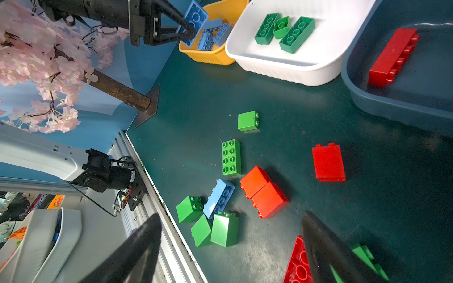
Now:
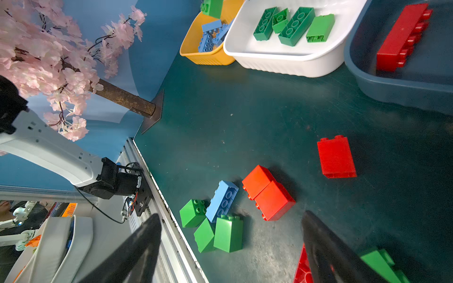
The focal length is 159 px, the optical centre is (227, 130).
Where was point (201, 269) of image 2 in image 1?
[196, 263]
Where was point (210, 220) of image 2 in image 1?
[207, 216]
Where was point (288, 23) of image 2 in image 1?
[289, 31]
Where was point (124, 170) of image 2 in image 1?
[117, 164]
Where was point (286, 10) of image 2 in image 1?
[287, 17]
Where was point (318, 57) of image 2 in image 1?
[317, 69]
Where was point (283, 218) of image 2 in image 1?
[276, 216]
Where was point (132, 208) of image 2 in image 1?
[125, 202]
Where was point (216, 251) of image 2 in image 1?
[212, 245]
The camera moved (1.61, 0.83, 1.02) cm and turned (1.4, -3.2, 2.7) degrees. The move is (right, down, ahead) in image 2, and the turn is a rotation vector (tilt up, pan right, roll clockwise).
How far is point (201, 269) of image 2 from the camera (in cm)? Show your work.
In image 1: (196, 263)
Lens distortion: small, but non-square pixels can throw off triangulation
Depth by eye: about 28.0 cm
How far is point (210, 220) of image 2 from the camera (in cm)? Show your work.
In image 1: (207, 216)
Lens distortion: small, but non-square pixels can throw off triangulation
Depth by eye: about 26.5 cm
